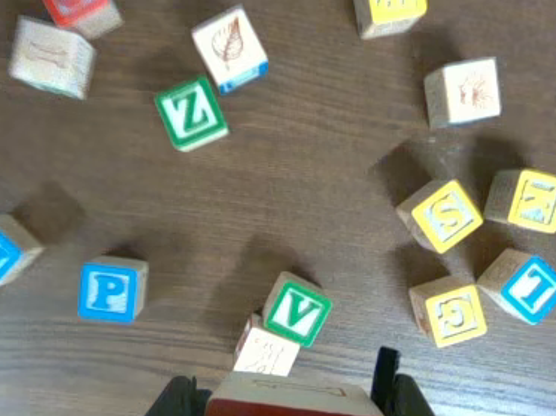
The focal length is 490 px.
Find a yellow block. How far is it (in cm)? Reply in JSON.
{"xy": [541, 194], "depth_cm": 27.1}
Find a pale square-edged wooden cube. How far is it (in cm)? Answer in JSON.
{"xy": [54, 55], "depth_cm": 25.4}
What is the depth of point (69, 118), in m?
0.287
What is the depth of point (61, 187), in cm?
29.1
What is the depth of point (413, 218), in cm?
27.3
